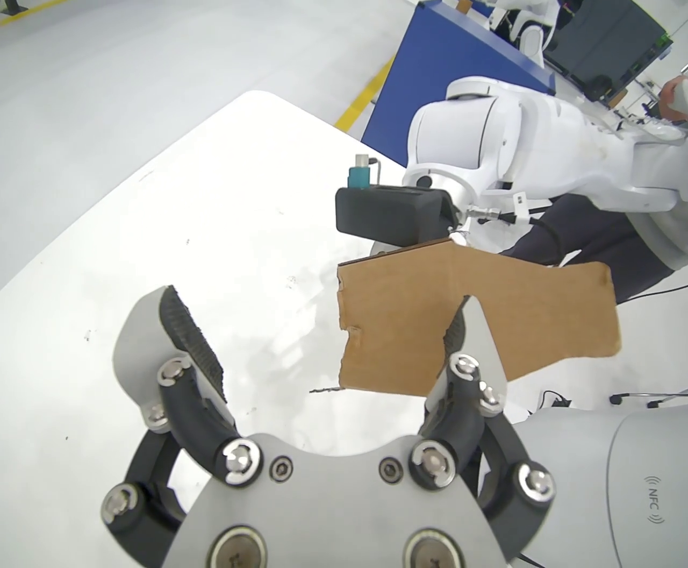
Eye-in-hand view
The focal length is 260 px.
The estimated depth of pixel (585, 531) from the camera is 8.4 inches.
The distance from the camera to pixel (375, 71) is 87.2 inches.
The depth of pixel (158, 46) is 61.6 inches.
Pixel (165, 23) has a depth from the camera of 66.6 inches.
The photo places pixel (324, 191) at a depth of 20.0 inches.
